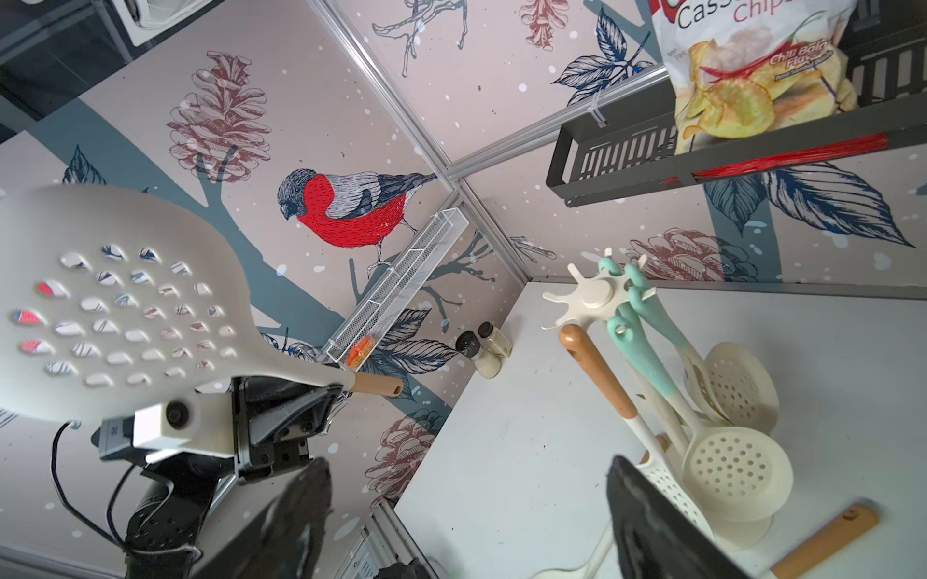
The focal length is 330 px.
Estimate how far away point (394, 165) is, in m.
0.841
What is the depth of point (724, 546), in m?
0.426
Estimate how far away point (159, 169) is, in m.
0.590
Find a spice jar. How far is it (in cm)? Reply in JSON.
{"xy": [487, 363], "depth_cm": 87.0}
